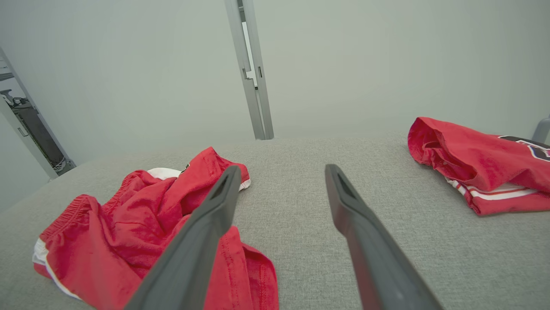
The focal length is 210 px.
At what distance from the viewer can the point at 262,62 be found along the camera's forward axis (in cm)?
70.7

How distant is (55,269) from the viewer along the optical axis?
8.78 inches

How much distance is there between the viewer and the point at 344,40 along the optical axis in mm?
642

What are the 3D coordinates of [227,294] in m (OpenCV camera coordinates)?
(-0.040, 0.120, 0.179)

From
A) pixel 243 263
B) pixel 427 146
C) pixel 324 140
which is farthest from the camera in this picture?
pixel 324 140

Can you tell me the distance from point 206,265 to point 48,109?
1.323 meters

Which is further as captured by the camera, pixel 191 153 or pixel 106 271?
pixel 191 153

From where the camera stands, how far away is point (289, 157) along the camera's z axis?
40.1 cm

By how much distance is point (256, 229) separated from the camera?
26.0cm

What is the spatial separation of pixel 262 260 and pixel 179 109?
765 mm

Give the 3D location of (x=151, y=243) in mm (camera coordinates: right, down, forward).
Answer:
(-135, 99, 231)

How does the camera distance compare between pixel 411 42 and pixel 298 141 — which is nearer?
pixel 298 141

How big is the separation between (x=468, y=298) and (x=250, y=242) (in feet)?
0.681

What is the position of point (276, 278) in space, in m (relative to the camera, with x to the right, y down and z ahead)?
(0.003, 0.120, 0.202)

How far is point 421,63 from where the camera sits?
0.642 meters

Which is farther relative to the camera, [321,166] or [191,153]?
[191,153]

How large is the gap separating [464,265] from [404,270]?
0.205 meters

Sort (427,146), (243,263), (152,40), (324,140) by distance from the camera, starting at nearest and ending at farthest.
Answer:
1. (243,263)
2. (427,146)
3. (324,140)
4. (152,40)

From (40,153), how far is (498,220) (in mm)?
1309

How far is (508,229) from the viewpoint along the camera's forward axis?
21.1cm

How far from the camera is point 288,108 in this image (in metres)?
0.770

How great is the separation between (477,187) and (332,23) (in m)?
0.579

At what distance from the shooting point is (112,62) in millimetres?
771
